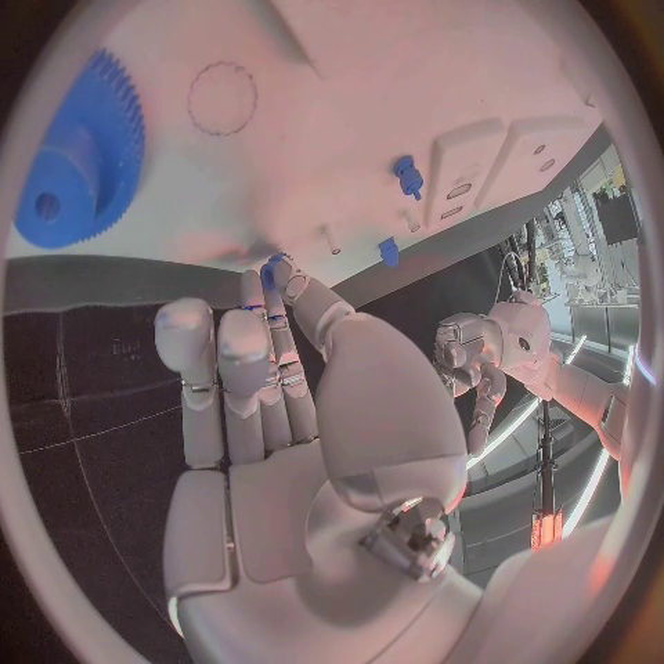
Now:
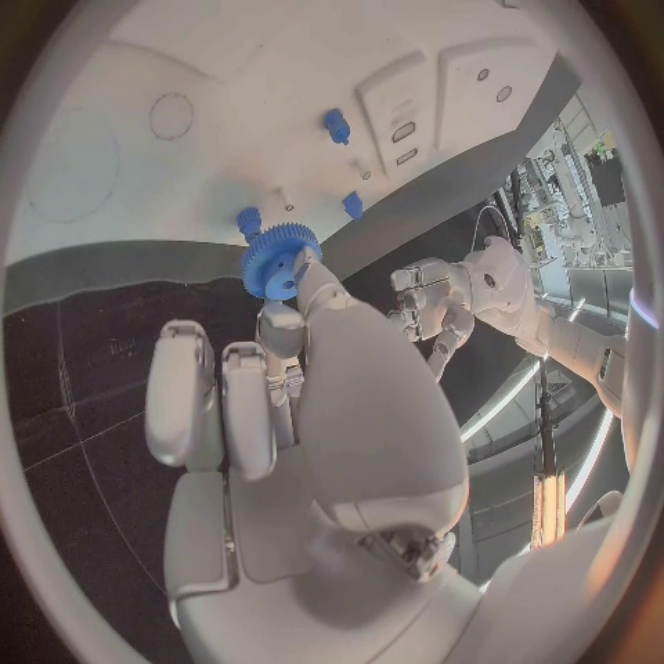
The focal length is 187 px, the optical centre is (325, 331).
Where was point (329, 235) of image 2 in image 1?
[355, 273]
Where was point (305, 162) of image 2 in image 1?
[359, 204]
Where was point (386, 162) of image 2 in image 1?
[432, 215]
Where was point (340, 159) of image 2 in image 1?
[393, 207]
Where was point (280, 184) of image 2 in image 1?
[326, 222]
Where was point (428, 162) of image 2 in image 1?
[464, 216]
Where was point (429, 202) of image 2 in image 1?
[451, 248]
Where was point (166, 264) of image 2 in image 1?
[181, 289]
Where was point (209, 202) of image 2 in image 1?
[246, 231]
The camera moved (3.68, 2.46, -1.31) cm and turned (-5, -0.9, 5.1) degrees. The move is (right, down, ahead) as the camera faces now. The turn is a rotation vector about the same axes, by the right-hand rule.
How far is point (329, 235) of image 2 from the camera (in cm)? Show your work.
Match in image 1: (355, 273)
Lens distortion: too large to triangulate
Depth by eye ≈ 29.5 cm
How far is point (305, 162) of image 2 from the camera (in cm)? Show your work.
Match in image 1: (359, 204)
Lens distortion: too large to triangulate
Depth by eye ≈ 13.0 cm
